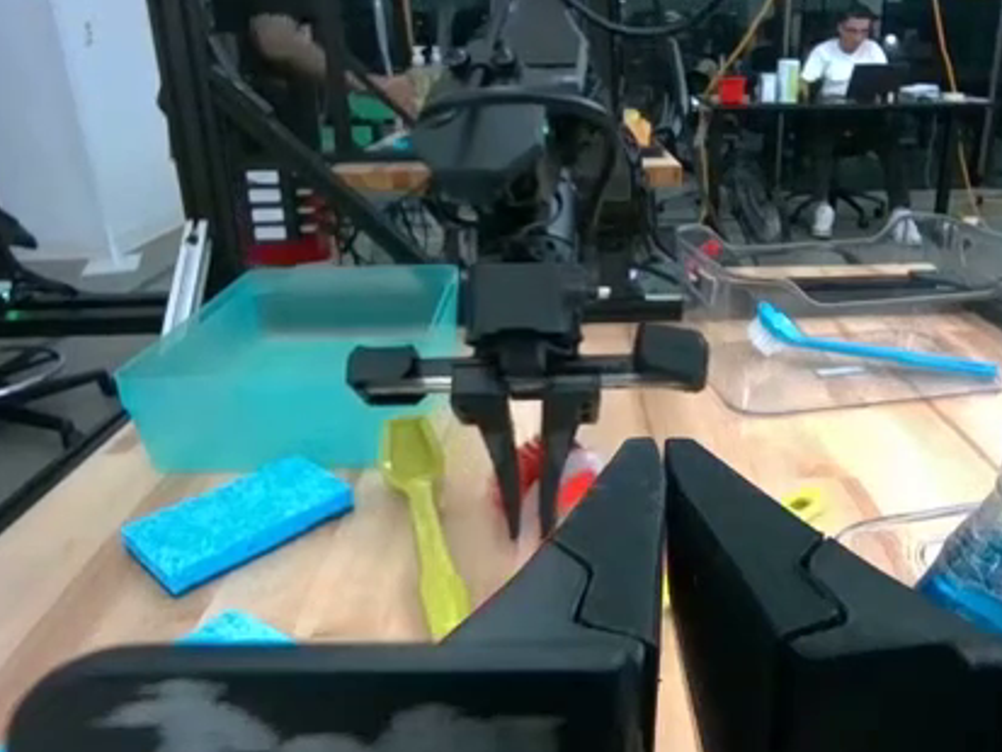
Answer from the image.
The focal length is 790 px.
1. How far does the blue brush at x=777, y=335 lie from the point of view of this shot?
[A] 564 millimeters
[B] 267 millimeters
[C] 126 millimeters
A
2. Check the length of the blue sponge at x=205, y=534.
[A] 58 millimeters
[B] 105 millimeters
B
